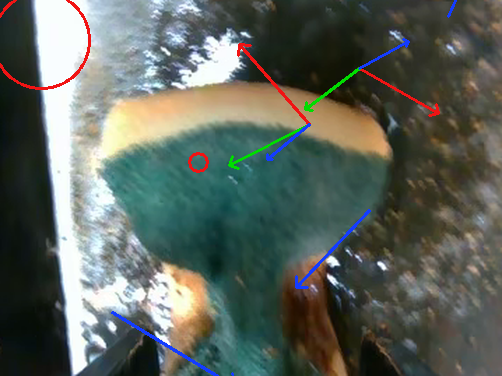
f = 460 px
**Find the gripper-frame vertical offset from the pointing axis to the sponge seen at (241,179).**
3.9 centimetres up

